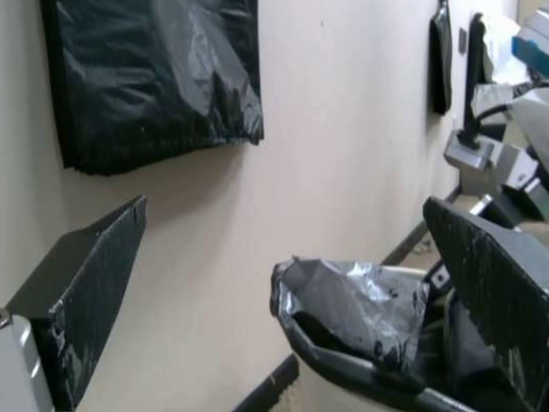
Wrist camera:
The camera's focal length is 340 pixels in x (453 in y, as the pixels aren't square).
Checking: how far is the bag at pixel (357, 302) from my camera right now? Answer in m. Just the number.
0.289
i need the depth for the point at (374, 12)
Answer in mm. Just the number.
904
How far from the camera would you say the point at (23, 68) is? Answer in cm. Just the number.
29.8
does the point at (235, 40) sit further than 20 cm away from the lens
yes
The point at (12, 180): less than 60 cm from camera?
yes
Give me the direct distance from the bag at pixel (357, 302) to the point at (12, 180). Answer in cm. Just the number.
33.1
